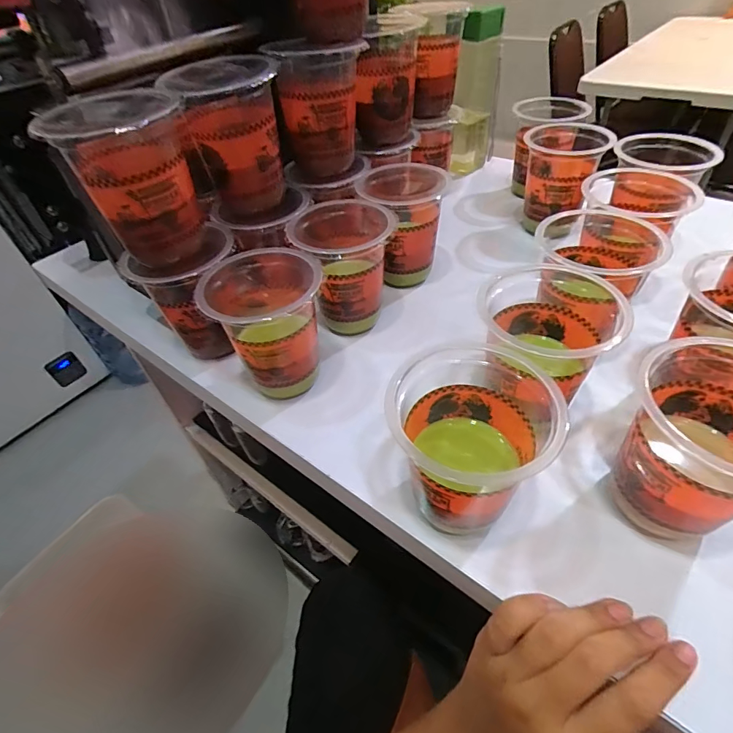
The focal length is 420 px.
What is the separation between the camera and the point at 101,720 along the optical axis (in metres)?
1.078

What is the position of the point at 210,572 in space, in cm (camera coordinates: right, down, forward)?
(-46.5, 61.4, 126.3)

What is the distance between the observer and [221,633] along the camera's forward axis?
1.242m

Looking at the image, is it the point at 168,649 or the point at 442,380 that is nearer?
the point at 442,380

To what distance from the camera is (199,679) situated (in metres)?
1.187

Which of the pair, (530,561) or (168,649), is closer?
(530,561)

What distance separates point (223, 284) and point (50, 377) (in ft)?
4.752

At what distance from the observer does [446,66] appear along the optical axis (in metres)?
0.498

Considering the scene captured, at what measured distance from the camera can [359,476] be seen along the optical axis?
1.038 feet

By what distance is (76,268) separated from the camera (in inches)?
21.72

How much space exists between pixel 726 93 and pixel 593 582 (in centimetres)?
177.0

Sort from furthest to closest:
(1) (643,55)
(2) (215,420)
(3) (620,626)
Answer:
(1) (643,55) → (2) (215,420) → (3) (620,626)

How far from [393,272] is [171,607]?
1214mm

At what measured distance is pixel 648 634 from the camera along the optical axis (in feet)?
0.740

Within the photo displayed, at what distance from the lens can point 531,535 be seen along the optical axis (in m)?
0.272

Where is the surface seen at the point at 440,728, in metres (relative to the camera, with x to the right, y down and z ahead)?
(0.049, 0.238, 0.278)

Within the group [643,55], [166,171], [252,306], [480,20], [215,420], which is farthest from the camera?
[643,55]

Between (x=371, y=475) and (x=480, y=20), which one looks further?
(x=480, y=20)

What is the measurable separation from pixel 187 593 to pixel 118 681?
9.78 inches

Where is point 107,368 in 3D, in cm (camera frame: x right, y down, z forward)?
(-94.9, 0.7, 155.2)

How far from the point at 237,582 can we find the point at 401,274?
1218mm

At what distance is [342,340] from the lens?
426 millimetres

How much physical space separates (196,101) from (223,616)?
1363 mm
